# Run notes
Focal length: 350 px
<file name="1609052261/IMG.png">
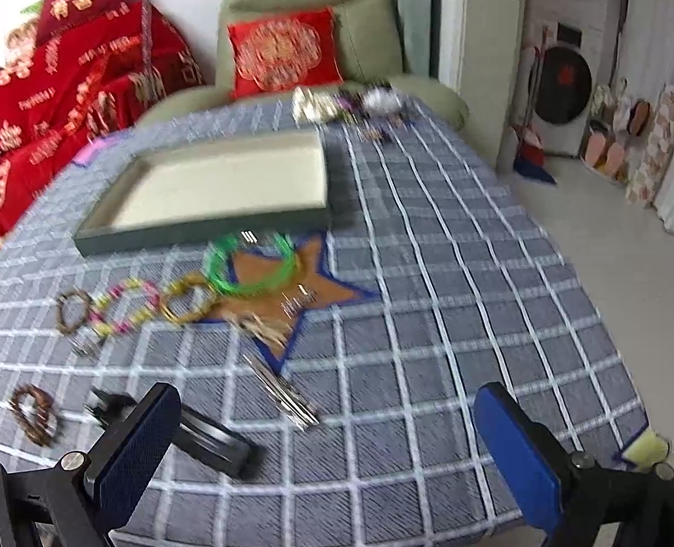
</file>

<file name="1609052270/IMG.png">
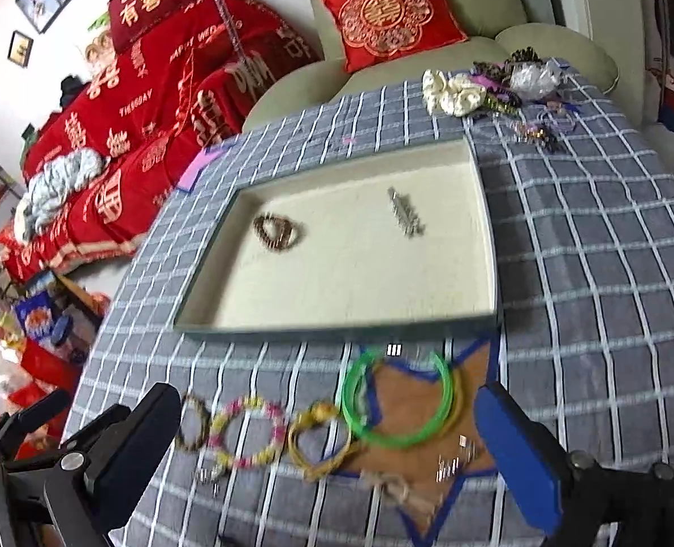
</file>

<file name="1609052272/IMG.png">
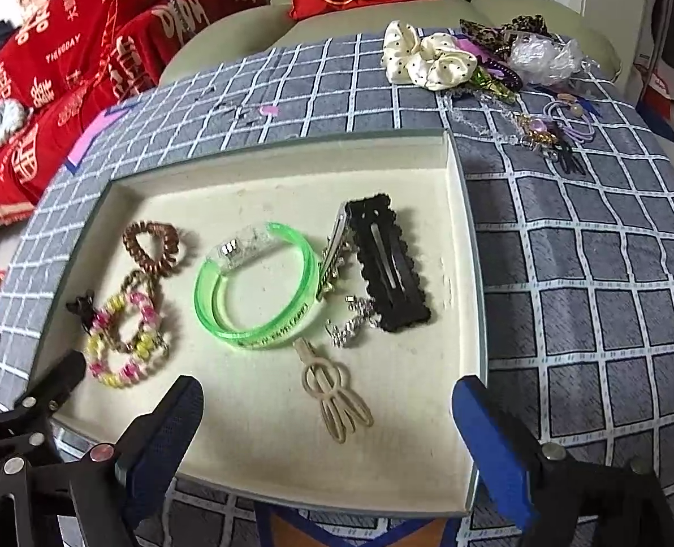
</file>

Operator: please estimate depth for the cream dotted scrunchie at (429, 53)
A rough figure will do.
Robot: Approximately 10 in.
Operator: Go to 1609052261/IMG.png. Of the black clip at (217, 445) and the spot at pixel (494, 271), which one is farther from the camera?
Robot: The spot at pixel (494, 271) is the more distant one.
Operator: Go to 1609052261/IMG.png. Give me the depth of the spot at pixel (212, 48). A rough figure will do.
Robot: That's 60 in.
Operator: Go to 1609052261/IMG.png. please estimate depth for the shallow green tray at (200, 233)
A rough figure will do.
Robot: Close to 13 in.
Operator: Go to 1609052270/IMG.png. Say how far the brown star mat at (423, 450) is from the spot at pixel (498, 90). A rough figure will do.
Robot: Approximately 18 in.
